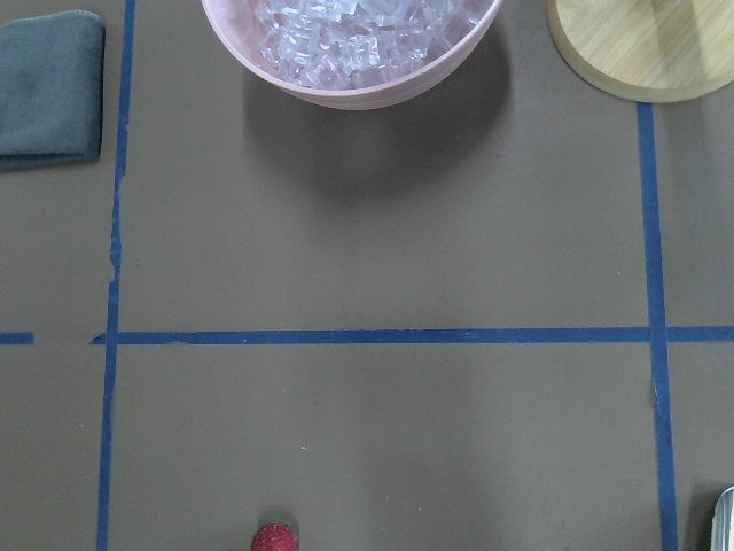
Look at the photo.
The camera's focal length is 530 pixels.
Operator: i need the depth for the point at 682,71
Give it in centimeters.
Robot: I'd estimate 35.0 centimeters.
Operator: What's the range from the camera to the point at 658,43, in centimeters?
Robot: Estimated at 35.3 centimeters.
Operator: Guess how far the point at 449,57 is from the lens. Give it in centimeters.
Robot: About 30.8 centimeters from the camera.
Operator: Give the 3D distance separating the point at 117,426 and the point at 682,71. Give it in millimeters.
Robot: Roughly 479 millimeters.
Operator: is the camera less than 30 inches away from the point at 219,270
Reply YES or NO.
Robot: YES.
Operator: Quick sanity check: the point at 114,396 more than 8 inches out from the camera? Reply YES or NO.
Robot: YES.
